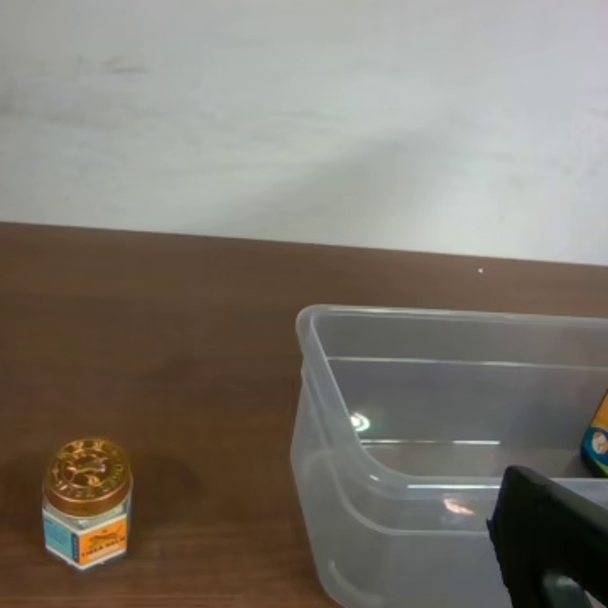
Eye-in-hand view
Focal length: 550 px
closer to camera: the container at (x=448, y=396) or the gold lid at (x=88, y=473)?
The gold lid
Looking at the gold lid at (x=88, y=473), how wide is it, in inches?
Roughly 1.5 inches
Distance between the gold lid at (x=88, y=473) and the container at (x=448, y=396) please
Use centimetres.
Roughly 22.6 centimetres
